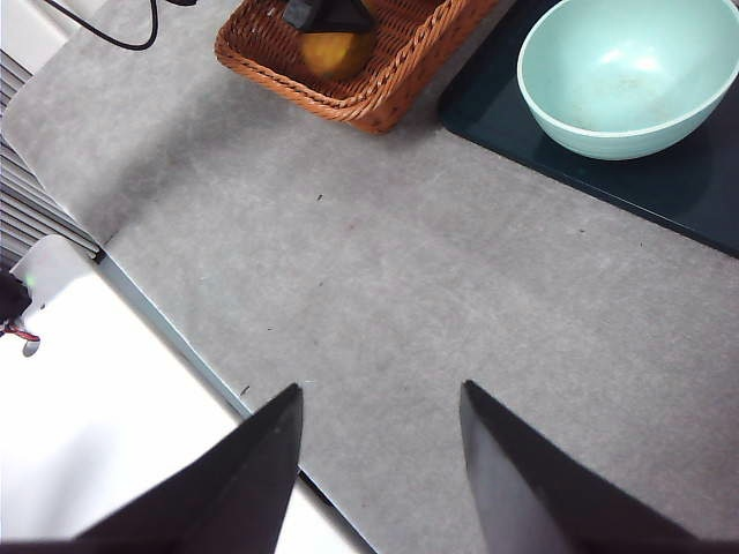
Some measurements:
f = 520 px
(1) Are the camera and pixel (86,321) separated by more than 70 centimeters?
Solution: Nope.
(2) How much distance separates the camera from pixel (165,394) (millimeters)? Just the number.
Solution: 389
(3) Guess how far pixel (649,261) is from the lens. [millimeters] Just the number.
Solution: 307
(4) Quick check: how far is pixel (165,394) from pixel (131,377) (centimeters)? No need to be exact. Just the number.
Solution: 4
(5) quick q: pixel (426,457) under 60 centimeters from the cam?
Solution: Yep.
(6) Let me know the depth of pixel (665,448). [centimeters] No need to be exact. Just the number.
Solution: 27
